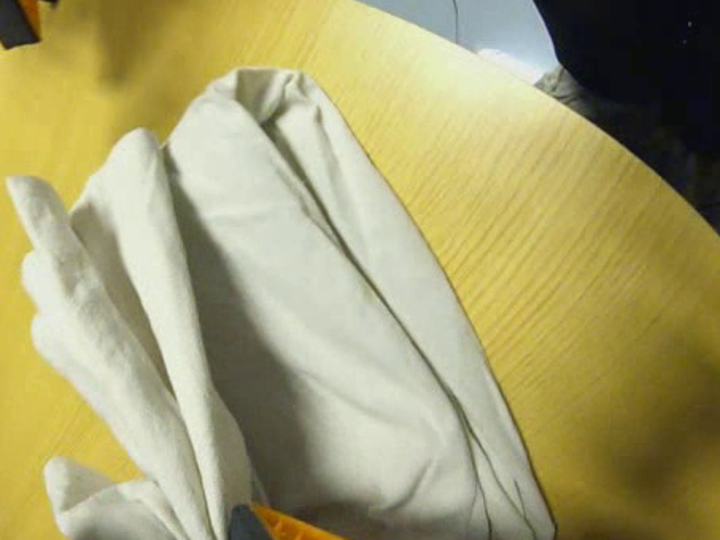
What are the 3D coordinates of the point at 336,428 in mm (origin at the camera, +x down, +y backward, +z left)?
(77, -215, 6)

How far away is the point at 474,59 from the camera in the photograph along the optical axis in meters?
0.208

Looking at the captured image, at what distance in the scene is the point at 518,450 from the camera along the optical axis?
0.658 ft

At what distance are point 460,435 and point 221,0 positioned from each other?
0.275m

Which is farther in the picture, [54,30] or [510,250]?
[54,30]

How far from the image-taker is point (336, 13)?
0.743ft

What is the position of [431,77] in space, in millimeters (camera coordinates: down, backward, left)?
(-93, -213, -40)

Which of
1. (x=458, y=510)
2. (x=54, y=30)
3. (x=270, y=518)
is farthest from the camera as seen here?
(x=54, y=30)

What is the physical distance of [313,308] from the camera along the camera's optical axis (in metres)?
0.216

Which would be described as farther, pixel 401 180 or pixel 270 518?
pixel 401 180

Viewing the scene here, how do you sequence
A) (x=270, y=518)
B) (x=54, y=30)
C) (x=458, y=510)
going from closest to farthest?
(x=270, y=518), (x=458, y=510), (x=54, y=30)

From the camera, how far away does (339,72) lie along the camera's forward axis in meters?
0.228

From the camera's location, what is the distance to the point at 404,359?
209 mm

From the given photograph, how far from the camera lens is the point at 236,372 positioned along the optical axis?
223 mm

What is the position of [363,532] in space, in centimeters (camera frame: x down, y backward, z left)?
(12.9, -20.4, -1.4)

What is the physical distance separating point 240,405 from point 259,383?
0.015 m

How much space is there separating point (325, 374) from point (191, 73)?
19.9 centimetres

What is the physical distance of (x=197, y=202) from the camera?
8.69 inches

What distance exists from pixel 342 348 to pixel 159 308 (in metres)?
0.079

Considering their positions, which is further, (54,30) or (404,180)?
(54,30)

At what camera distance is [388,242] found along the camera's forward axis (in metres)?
0.217

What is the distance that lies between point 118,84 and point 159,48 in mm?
45

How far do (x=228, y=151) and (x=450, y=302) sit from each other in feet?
0.393
